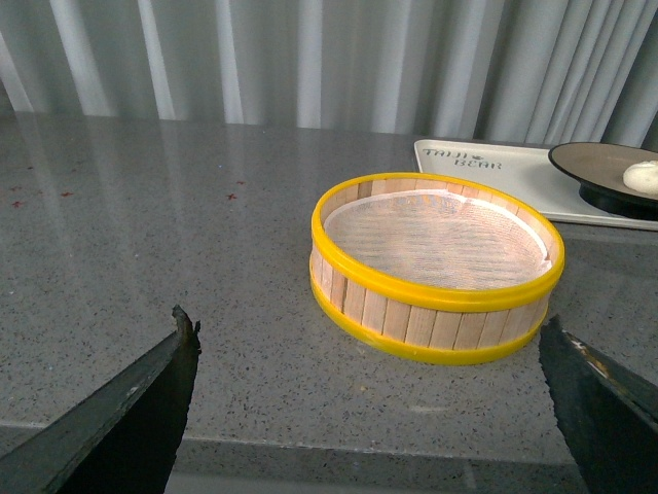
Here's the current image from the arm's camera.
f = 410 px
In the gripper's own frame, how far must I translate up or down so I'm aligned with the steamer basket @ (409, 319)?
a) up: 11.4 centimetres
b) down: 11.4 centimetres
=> b
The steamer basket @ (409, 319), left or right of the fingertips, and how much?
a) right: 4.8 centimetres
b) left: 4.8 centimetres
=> a
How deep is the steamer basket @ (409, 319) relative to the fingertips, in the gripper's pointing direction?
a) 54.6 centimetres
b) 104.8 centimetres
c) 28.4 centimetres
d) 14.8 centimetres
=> d
